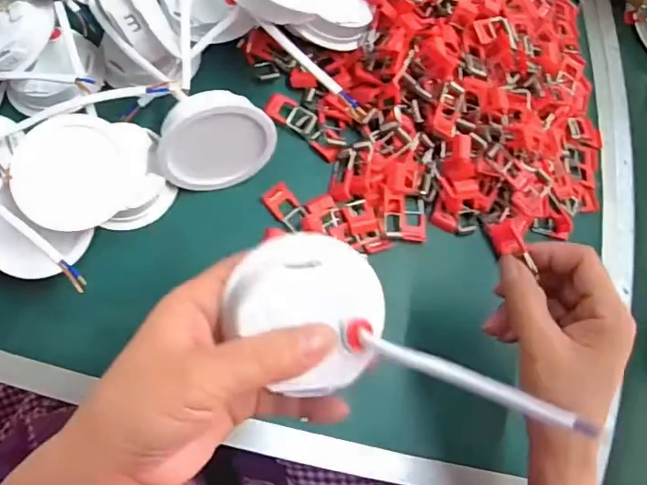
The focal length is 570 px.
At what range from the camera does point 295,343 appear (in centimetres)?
21.8

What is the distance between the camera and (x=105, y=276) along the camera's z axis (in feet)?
1.074

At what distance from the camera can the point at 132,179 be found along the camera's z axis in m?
0.327

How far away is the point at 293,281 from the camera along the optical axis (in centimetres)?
22.7

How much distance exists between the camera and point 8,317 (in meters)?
0.307

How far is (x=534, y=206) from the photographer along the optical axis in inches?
15.42

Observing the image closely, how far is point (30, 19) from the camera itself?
0.296 metres

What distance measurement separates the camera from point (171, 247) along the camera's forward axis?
1.121ft

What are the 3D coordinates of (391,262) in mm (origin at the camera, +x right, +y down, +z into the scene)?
(46, 12, 377)

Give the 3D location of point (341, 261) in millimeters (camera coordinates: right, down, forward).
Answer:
(7, 8, 233)

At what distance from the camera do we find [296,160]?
0.379 meters

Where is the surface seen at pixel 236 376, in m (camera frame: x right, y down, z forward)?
(-0.032, 0.050, 0.206)
